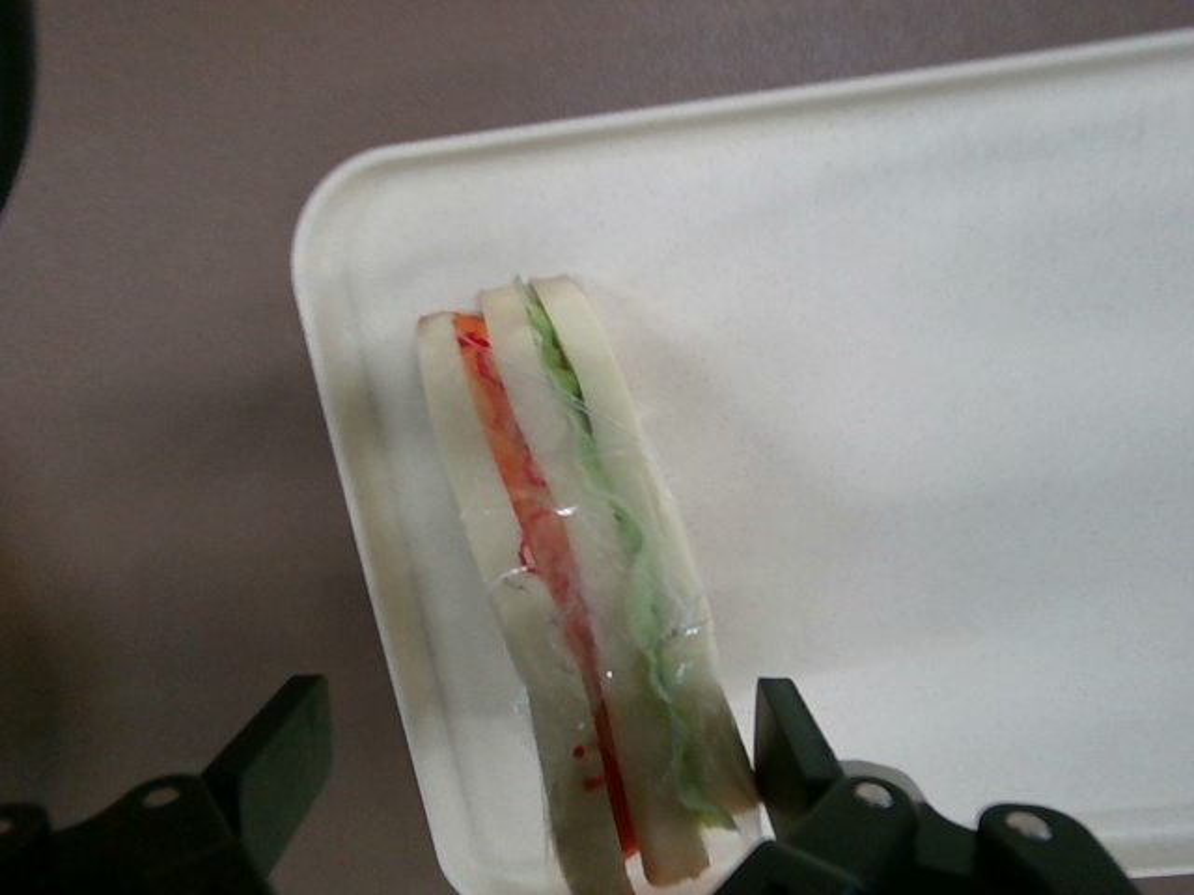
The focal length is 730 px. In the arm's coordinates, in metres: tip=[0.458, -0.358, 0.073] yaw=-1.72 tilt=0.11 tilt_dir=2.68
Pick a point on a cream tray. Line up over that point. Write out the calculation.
Cream tray: pixel (933, 373)
Going straight down, the gripper lands at: (548, 688)
Error right in the picture ≈ 0.109 m
Error up in the picture ≈ 0.060 m
Picture right, in the arm's axes = (cos(yaw), sin(yaw)) = (cos(-1.72), sin(-1.72)) = (-0.149, -0.989)
Picture up, in the arm's axes = (-sin(yaw), cos(yaw)) = (0.989, -0.149)
Move = error right × picture right + error up × picture up = 0.109 × (-0.149, -0.989) + 0.060 × (0.989, -0.149) = (0.043, -0.117) m
New position = tip + move = (0.458, -0.358) + (0.043, -0.117) = (0.501, -0.475) m
Length of the move = √(0.043² + (-0.117)²) = 0.125 m
Lined up already (within 0.02 m)? 0.125 ≥ 0.02, so no
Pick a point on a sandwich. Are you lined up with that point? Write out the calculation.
Sandwich: pixel (569, 597)
Going straight down, the gripper lands at: (548, 688)
Error right in the picture ≈ 0.005 m
Error up in the picture ≈ 0.026 m
Picture right, in the arm's axes = (cos(yaw), sin(yaw)) = (cos(-1.72), sin(-1.72)) = (-0.149, -0.989)
Picture up, in the arm's axes = (-sin(yaw), cos(yaw)) = (0.989, -0.149)
Move = error right × picture right + error up × picture up = 0.005 × (-0.149, -0.989) + 0.026 × (0.989, -0.149) = (0.025, -0.009) m
New position = tip + move = (0.458, -0.358) + (0.025, -0.009) = (0.483, -0.367) m
Length of the move = √(0.025² + (-0.009)²) = 0.027 m
Lined up (within 0.02 m)? 0.027 ≥ 0.02, so no
